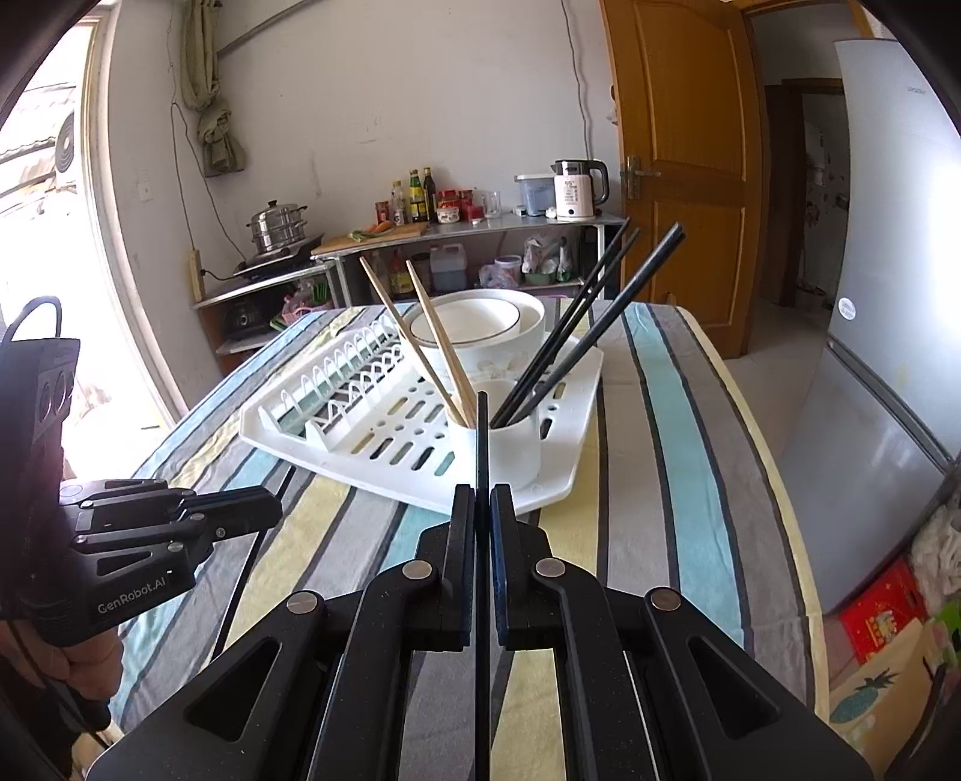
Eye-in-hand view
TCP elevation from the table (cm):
12.3
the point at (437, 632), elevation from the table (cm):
15.4
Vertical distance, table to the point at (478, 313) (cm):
6.3
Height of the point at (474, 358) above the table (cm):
6.7
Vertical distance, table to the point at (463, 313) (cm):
6.4
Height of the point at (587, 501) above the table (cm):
0.0
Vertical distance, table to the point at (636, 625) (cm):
15.1
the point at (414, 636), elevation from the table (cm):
15.3
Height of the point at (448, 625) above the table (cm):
15.3
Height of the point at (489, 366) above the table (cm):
5.6
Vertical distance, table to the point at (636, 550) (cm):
0.0
